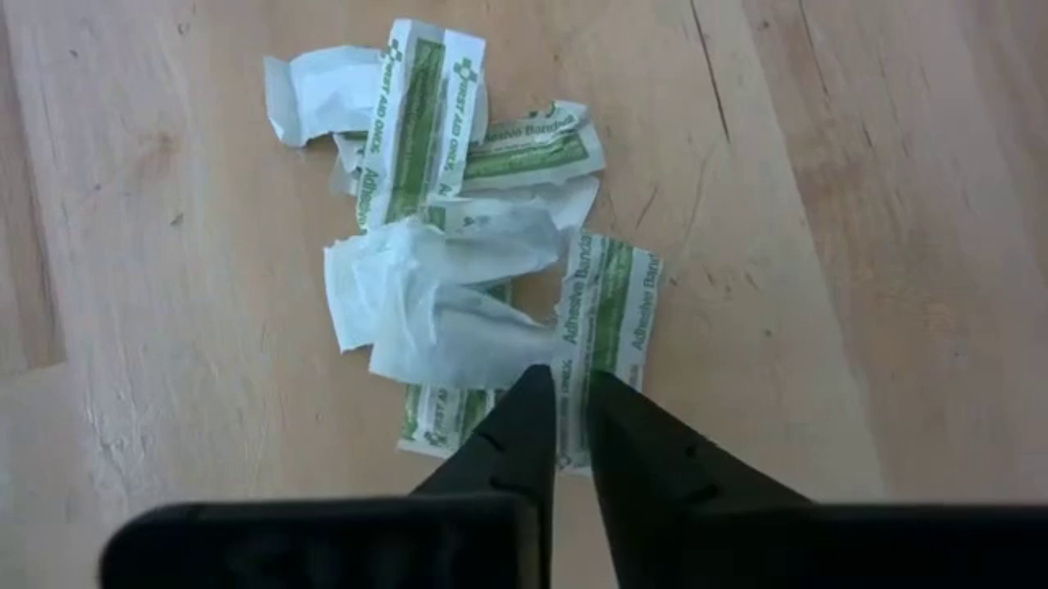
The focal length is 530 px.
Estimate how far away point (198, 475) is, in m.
0.123
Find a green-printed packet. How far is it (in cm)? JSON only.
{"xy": [413, 166], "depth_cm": 11.6}
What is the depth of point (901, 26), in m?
0.118
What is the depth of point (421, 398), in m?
0.116
